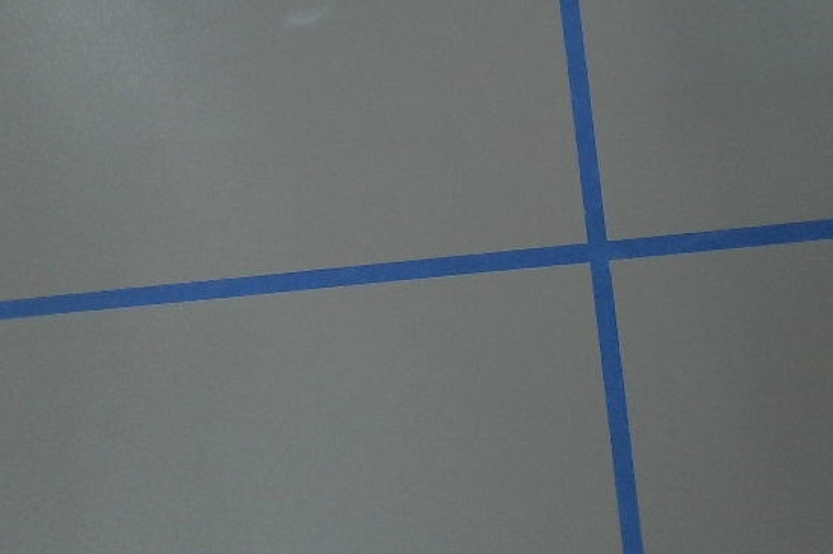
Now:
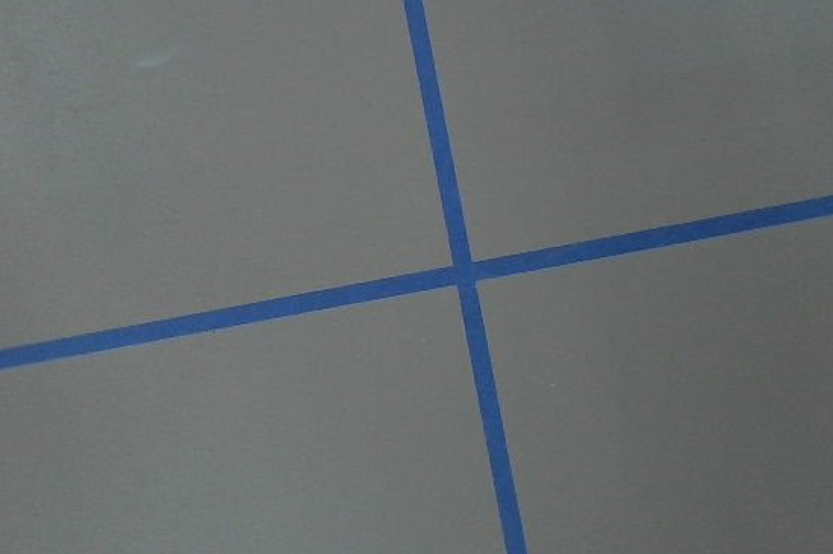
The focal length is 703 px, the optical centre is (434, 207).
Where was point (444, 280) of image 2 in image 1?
[577, 257]
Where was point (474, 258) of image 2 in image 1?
[609, 237]
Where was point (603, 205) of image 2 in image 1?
[746, 194]
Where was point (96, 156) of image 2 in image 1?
[243, 108]
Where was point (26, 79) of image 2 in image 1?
[181, 29]
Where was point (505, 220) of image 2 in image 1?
[643, 201]
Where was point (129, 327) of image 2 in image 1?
[263, 277]
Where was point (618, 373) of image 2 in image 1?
[748, 365]
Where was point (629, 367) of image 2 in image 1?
[760, 360]
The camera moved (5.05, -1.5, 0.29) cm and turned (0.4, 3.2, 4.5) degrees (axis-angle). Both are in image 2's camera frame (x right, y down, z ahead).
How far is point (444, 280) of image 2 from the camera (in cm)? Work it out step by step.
Same point in image 1: (577, 257)
Lens distortion: small
Corrected for the turn = (577, 257) rotated by (-0.4, -3.2, -4.5) degrees = (540, 252)
Shift in x = 540 − 444 = 96 px
Pixels from centre = 540 − 434 = 106 px
Depth = (focal length × move right − pixels from centre × move ahead) / shift = (703 × 5.05 − 106 × 0.29) / 96 = (3550.15 − 30.74) / 96 = 3519.41 / 96 = 36.7 cm
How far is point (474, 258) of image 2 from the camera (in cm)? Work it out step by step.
Same point in image 1: (609, 237)
Lens distortion: small
Corrected for the turn = (609, 237) rotated by (-0.4, -3.2, -4.5) degrees = (570, 229)
Shift in x = 570 − 474 = 96 px
Pixels from centre = 570 − 434 = 136 px
Depth = (focal length × move right − pixels from centre × move ahead) / shift = (703 × 5.05 − 136 × 0.29) / 96 = (3550.15 − 39.44) / 96 = 3510.71 / 96 = 36.6 cm
